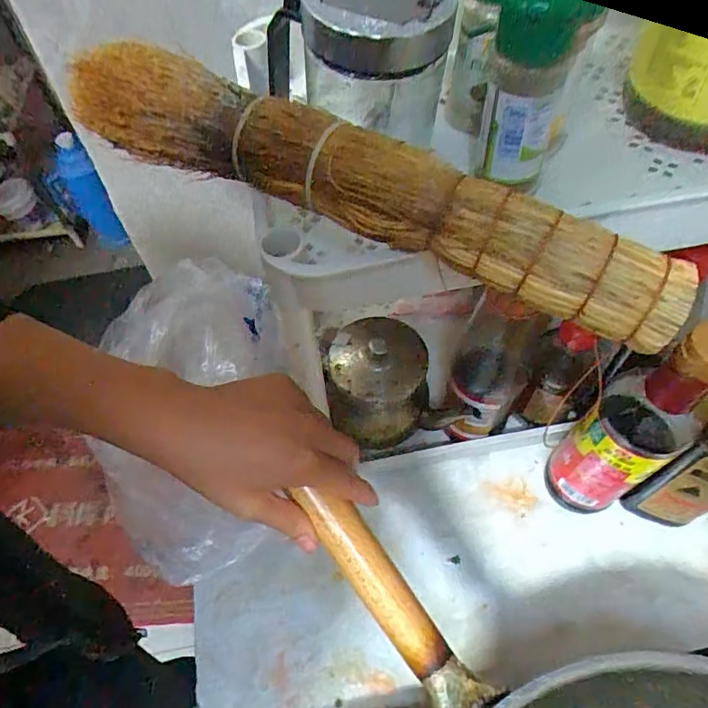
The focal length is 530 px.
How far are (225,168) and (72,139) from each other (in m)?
0.233

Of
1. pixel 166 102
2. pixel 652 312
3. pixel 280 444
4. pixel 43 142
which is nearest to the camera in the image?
pixel 652 312

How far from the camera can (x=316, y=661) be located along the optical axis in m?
0.424

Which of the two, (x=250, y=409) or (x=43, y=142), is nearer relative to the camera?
(x=250, y=409)

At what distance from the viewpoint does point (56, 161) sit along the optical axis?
429 mm

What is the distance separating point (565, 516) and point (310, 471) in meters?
0.299

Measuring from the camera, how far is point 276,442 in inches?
11.36

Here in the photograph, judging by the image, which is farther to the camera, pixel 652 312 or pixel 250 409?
pixel 250 409

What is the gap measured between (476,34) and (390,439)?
0.325 metres

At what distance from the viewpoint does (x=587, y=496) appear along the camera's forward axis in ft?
1.427

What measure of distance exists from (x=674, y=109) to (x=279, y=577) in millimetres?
437

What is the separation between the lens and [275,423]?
0.295 m

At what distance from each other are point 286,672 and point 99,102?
1.381 feet

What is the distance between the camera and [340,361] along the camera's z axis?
440 millimetres

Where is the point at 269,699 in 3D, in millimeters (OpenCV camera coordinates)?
(-67, 272, 410)

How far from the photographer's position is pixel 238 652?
0.426 m

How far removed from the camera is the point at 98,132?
0.284 m

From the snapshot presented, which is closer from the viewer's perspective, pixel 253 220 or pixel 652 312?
pixel 652 312

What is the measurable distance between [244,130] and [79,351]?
0.160 metres

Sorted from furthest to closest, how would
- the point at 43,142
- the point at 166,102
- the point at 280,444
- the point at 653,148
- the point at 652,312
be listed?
the point at 43,142, the point at 653,148, the point at 280,444, the point at 166,102, the point at 652,312

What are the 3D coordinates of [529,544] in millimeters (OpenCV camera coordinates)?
(156, 170, 470)

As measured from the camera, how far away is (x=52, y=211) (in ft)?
1.553

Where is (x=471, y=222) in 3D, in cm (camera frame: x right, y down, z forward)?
(4.6, -5.1, 20.9)
